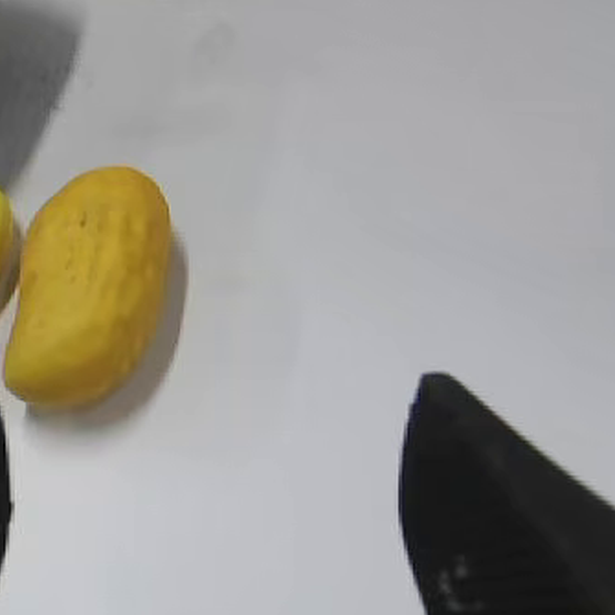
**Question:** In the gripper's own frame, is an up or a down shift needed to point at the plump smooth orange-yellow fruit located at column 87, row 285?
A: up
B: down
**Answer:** B: down

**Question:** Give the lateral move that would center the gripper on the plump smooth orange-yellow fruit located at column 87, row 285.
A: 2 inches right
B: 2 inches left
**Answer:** B: 2 inches left

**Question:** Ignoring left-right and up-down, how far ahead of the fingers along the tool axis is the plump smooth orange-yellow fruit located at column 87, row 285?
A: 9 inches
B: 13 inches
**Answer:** A: 9 inches

